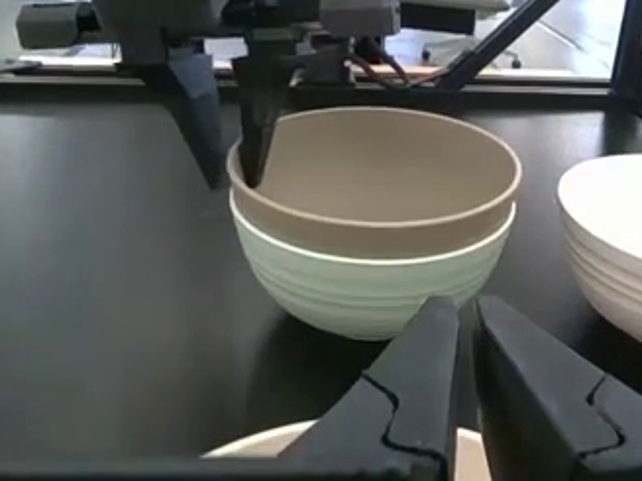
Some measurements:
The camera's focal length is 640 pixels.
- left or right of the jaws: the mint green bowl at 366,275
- Left.
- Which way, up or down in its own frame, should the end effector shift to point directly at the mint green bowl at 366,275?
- Down.
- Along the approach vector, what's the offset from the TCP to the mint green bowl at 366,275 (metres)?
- Approximately 0.166 metres.
